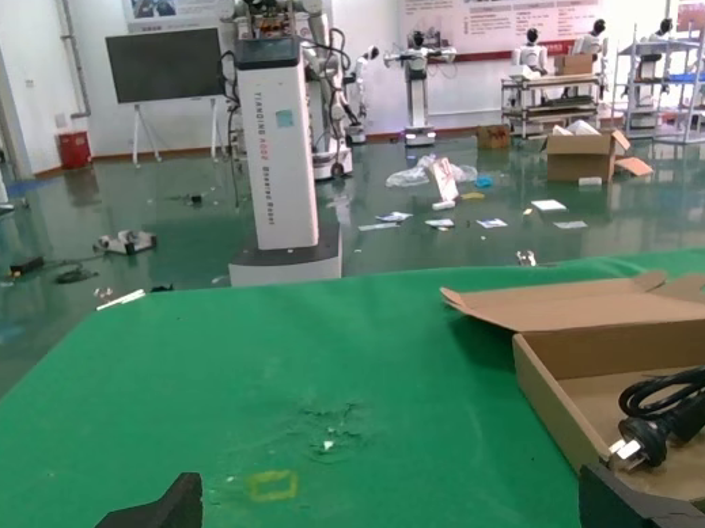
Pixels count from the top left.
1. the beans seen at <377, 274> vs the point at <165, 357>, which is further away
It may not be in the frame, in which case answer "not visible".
not visible
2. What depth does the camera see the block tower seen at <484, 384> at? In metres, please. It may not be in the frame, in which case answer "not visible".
not visible
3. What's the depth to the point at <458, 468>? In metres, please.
0.42
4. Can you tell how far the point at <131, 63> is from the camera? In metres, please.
5.95
